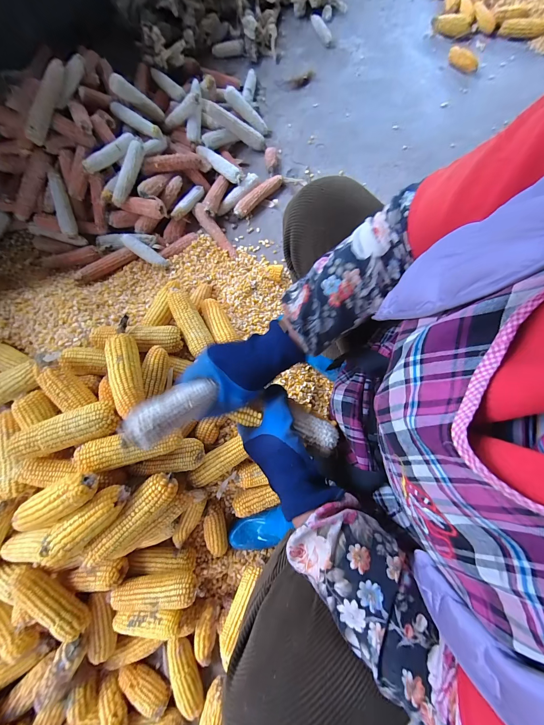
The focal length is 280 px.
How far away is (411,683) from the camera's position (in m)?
0.220

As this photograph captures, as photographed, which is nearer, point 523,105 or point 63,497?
point 63,497

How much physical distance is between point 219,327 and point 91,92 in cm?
77.7

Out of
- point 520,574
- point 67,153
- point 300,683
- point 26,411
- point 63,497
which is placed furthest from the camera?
point 67,153

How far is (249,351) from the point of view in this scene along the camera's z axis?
0.348m

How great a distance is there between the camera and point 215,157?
0.894 metres

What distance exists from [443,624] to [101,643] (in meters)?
0.734

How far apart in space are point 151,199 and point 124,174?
0.303ft

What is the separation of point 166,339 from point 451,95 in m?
1.433

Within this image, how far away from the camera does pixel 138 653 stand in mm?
606

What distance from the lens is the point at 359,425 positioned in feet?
1.131

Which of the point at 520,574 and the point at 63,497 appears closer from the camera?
the point at 520,574

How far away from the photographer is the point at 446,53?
1123 mm

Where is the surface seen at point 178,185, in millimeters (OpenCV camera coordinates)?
(-285, -540, 846)

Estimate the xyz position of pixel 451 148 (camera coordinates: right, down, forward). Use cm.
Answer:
(63.9, -76.0, 98.8)

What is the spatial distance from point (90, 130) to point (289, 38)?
3.263ft

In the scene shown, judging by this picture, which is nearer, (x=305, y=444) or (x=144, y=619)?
(x=305, y=444)

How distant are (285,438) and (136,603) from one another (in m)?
0.554

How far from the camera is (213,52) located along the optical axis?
3.622ft

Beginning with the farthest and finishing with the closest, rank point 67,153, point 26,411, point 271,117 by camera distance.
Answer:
point 271,117, point 67,153, point 26,411

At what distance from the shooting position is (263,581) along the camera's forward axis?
1.197 ft

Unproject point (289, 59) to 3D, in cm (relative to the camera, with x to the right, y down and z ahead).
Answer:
(6.9, -121.5, 111.5)

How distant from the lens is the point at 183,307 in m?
0.664
